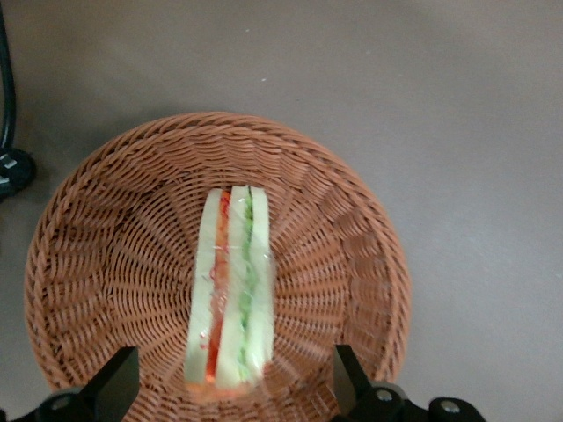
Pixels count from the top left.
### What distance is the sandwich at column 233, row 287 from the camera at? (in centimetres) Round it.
The distance between the lens and the sandwich at column 233, row 287 is 23 centimetres.

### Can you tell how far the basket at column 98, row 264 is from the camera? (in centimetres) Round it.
The estimated depth of the basket at column 98, row 264 from the camera is 28 centimetres.

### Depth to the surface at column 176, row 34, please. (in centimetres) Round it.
The surface at column 176, row 34 is at a depth of 29 centimetres.

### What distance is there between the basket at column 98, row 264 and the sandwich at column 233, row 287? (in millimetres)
In the real scene, the basket at column 98, row 264 and the sandwich at column 233, row 287 are separated by 128 millimetres, point to point.

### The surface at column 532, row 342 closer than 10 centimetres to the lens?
no

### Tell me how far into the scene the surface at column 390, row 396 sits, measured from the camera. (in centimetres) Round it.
The surface at column 390, row 396 appears at a camera distance of 10 centimetres.

